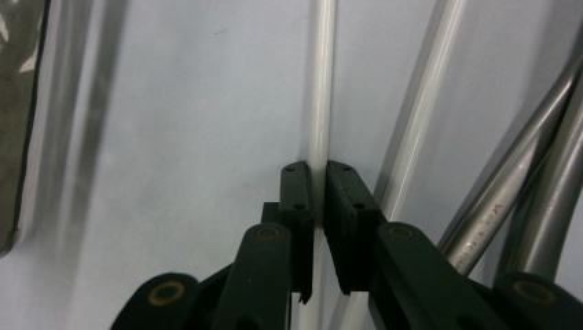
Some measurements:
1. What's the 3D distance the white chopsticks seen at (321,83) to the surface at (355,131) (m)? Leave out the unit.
0.020
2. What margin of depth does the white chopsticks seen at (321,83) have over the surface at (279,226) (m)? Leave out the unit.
0.032
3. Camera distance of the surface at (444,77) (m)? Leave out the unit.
0.097
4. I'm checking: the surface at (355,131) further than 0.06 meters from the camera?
Yes
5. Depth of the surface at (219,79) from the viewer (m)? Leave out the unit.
0.102
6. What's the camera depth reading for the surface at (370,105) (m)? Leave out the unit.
0.101
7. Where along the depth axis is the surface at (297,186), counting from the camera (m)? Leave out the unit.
0.081
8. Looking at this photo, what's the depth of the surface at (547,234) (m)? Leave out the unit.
0.098
